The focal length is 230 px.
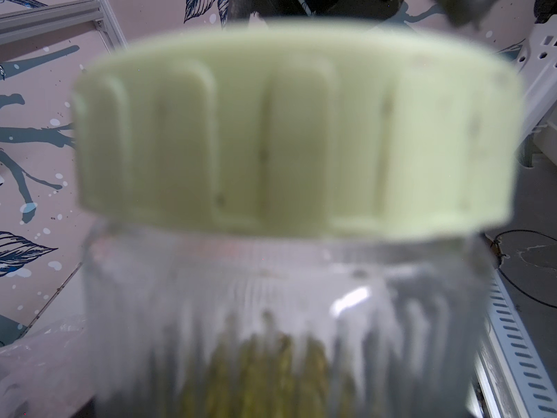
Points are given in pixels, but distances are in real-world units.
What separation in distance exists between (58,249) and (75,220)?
0.073 m

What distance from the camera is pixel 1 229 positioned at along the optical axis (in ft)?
1.416

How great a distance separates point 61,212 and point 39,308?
0.663 ft

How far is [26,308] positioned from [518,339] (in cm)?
88.4

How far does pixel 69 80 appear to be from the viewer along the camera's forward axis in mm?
531

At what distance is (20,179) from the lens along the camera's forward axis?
45.6cm

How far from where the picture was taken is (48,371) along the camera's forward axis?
5.99 inches

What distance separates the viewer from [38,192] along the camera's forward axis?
48.7 cm

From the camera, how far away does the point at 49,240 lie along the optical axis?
1.677ft

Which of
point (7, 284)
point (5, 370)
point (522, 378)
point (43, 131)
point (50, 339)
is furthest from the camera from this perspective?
point (43, 131)

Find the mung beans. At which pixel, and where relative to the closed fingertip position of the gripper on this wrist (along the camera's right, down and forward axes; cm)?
[268, 365], offset (0.0, 2.7, 2.6)

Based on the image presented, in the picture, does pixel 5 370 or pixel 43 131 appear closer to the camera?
pixel 5 370

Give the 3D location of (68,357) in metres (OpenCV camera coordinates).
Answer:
(-0.159, 0.105, 0.170)

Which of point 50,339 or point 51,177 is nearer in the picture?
point 50,339

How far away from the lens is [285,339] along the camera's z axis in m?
0.133

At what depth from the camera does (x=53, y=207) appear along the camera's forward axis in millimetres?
517

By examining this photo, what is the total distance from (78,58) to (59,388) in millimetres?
699

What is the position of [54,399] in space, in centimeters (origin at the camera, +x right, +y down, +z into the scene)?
(-14.2, 11.3, 14.2)
